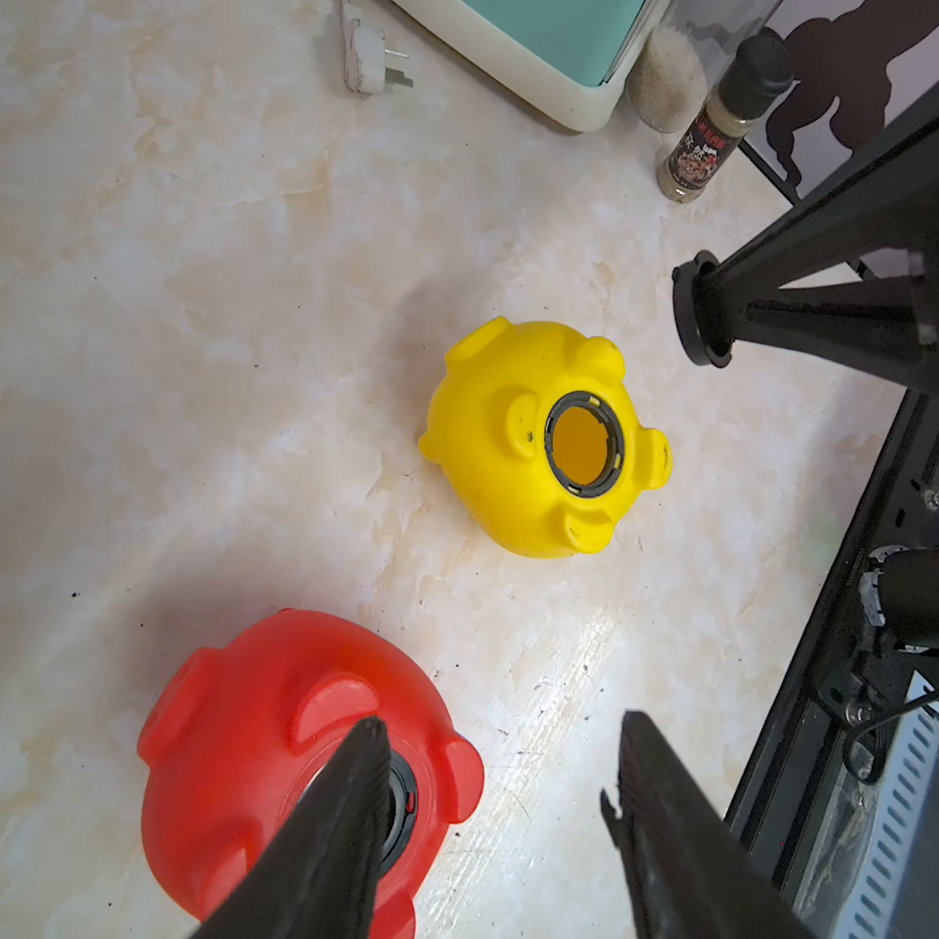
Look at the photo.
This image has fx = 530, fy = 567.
To aim directly at the spice bottle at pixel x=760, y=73, the end effector must shift, in its own camera frame, up.
In the gripper's forward direction, the gap from the tips to the spice bottle measures 0.334 m.
Right now, the yellow piggy bank is 0.146 m from the gripper tips.
